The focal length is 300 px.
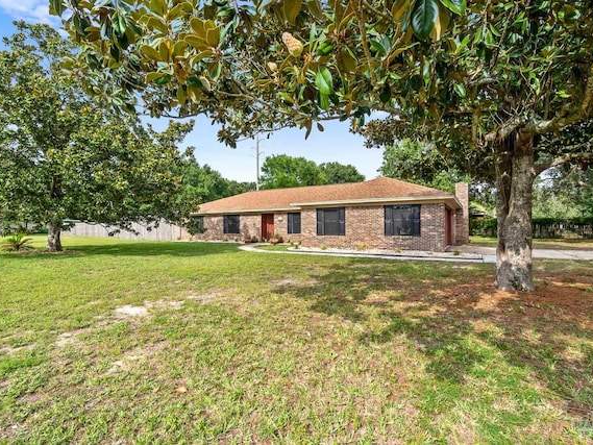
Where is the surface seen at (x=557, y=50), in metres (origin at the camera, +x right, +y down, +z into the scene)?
(3.14, -2.07, 3.58)

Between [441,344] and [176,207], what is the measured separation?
45.2ft

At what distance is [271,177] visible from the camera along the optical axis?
4303 cm

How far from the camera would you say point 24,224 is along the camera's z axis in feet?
41.6

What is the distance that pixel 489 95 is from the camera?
5.91m

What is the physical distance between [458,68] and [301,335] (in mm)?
3724

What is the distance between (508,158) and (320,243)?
459 inches

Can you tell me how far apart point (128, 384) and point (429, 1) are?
362 centimetres

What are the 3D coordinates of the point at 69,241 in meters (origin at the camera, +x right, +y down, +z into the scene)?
(-17.84, 1.47, 24.37)

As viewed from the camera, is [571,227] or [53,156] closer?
[53,156]

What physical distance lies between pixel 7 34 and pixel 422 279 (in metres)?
17.8

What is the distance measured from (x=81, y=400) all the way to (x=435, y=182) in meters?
32.5

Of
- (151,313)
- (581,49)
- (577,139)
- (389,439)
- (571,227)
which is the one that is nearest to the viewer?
(389,439)

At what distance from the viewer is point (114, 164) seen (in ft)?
41.7

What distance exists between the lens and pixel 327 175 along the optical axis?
50294mm

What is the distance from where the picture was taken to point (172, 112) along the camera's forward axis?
17.8 feet

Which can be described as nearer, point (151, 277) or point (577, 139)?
point (577, 139)

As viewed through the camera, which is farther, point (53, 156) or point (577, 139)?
point (53, 156)

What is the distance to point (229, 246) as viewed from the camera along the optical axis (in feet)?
58.0

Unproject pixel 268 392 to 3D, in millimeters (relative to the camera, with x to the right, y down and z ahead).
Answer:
(-247, 1514, 2718)

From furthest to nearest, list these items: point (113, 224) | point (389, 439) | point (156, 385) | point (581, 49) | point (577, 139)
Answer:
point (113, 224) > point (577, 139) > point (581, 49) > point (156, 385) > point (389, 439)

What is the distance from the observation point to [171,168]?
47.4 feet

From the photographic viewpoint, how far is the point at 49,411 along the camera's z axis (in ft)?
8.21
